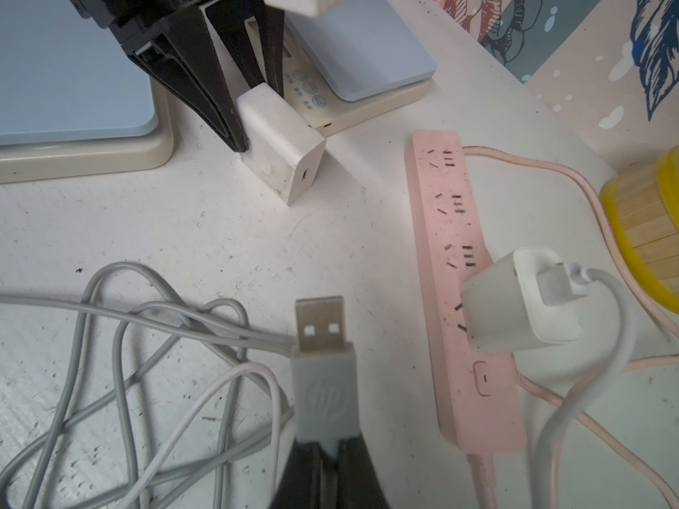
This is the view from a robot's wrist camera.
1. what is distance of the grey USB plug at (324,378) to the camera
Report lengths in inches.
around 2.7 inches
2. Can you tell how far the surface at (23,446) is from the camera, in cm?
around 13.1 centimetres
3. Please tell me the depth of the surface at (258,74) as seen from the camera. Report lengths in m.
around 0.205 metres
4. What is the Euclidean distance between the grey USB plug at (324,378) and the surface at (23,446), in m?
around 0.172 metres
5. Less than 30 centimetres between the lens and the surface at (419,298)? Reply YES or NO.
YES
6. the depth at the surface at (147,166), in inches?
around 7.6 inches
